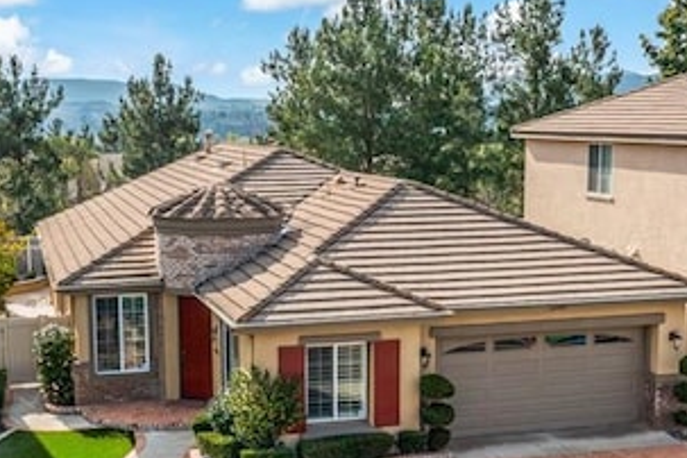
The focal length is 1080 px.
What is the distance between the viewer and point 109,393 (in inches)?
904

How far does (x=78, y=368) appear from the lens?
2278cm

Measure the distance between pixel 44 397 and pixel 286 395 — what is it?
7593 millimetres

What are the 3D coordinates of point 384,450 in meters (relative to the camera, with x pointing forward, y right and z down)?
(18.85, 0.72, 3.90)

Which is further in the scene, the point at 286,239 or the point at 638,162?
the point at 638,162

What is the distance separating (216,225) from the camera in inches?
874

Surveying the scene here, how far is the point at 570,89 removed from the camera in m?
40.2

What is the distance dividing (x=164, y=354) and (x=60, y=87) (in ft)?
73.8

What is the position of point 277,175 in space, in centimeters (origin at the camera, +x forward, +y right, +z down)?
(2761, -168, -135)

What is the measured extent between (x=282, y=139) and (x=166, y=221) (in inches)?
824

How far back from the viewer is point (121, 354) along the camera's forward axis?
2308 centimetres

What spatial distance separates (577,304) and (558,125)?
12561mm

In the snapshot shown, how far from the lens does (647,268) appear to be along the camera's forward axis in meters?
21.4

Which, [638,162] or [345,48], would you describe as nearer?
[638,162]

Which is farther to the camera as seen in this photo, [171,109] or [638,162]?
[171,109]

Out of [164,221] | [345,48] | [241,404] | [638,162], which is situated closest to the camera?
[241,404]

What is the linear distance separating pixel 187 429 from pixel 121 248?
461cm

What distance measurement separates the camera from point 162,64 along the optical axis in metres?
44.7

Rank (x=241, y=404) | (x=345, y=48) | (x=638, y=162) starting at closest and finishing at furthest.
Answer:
(x=241, y=404) → (x=638, y=162) → (x=345, y=48)

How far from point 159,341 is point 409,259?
236 inches

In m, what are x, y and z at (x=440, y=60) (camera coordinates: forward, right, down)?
(38.27, 3.42, -5.90)

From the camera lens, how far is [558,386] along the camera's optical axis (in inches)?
817

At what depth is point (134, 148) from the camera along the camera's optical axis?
44432 millimetres
